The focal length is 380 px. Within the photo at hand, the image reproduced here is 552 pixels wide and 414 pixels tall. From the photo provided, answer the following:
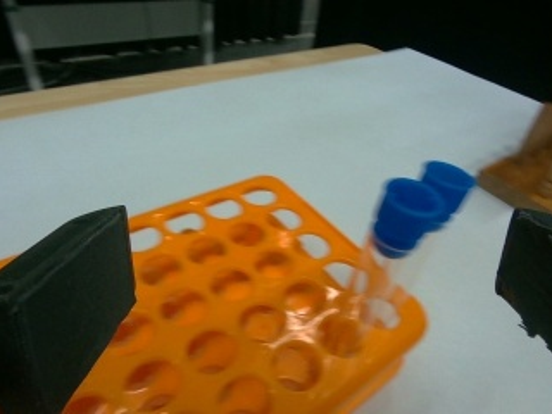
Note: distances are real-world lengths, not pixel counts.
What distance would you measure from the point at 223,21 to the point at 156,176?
225.1cm

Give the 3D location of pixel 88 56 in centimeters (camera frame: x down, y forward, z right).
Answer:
(-78.5, 194.6, -97.3)

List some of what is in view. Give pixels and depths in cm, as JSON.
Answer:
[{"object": "orange rack", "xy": [242, 292], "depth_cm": 16.2}]

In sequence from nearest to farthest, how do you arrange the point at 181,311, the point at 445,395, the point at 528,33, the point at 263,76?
1. the point at 181,311
2. the point at 445,395
3. the point at 263,76
4. the point at 528,33

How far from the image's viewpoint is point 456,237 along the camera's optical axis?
274 mm

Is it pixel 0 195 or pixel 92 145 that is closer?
pixel 0 195

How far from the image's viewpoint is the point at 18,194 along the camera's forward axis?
0.857 ft

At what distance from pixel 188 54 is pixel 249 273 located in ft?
7.433

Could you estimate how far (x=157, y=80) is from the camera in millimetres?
475

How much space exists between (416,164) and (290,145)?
11.8 cm

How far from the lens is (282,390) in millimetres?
129

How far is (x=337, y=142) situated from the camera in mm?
362

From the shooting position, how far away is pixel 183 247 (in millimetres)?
175

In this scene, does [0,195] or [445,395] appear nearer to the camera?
[445,395]

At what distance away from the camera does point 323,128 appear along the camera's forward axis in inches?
15.04

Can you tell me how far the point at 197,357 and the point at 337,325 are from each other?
2.23 inches

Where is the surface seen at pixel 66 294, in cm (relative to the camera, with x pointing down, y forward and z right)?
(1.5, 6.4, -3.6)

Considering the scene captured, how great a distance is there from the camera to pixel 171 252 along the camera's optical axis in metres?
0.172
